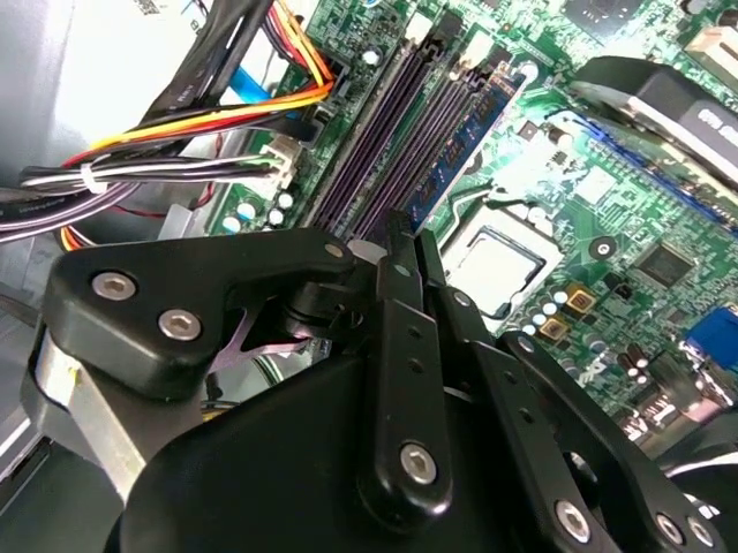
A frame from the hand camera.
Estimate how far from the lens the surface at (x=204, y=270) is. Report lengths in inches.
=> 3.5 inches.
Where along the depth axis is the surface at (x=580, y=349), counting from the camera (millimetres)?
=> 232 millimetres.
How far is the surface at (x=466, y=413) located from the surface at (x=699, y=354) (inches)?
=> 7.8 inches.
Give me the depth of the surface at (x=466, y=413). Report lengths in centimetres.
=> 9.1 centimetres.
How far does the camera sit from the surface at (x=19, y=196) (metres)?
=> 0.141 metres.
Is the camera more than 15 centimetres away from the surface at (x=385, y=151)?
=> Yes.
